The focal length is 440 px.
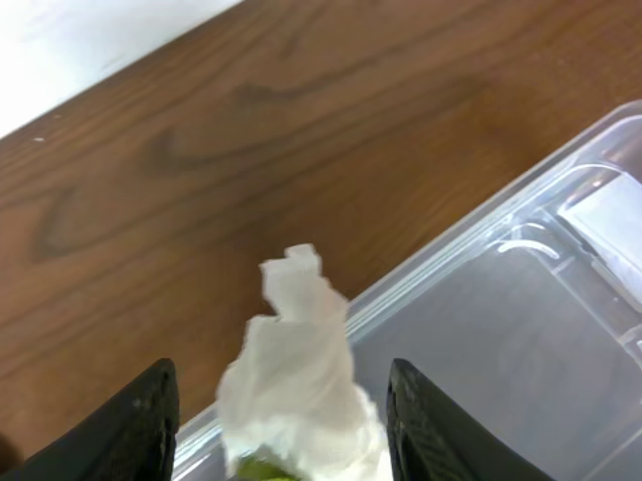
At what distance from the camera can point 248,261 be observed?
0.26 metres

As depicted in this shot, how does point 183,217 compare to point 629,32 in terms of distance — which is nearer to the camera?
point 183,217

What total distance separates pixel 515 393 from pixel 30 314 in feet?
0.92

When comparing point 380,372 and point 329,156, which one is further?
point 329,156

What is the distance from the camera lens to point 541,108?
290 millimetres

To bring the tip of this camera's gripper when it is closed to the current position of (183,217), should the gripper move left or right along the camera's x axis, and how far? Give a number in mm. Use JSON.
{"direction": "left", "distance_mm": 77}

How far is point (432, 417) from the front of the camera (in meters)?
0.07

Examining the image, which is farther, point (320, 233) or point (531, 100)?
point (531, 100)

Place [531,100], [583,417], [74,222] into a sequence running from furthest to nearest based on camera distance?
[531,100] > [74,222] > [583,417]

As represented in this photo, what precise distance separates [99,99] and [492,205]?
0.27 meters

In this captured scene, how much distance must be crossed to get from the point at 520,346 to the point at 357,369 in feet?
0.29

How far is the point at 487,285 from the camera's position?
9.95 inches

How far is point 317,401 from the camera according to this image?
4.54 inches

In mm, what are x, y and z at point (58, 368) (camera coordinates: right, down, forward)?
(-154, 75, 238)

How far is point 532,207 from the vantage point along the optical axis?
0.27 meters

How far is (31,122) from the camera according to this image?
0.28 metres

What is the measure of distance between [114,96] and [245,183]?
0.390ft

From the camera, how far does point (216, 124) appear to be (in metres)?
0.29

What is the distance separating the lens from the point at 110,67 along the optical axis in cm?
29.1

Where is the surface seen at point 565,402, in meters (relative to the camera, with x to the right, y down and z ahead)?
(0.124, 0.084, 0.236)

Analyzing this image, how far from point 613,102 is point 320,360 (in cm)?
28.0

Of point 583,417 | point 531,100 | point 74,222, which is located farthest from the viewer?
point 531,100

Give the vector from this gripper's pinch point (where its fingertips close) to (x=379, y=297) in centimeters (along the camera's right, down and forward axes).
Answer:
(4.2, -0.3, 15.4)

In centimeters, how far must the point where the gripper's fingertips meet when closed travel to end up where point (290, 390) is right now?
2.2

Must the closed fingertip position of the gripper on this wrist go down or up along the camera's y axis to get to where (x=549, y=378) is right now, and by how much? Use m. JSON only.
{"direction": "down", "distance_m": 0.038}

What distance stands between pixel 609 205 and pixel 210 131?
0.24 metres

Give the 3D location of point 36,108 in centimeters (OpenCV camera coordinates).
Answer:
(-19.6, -9.1, 27.9)
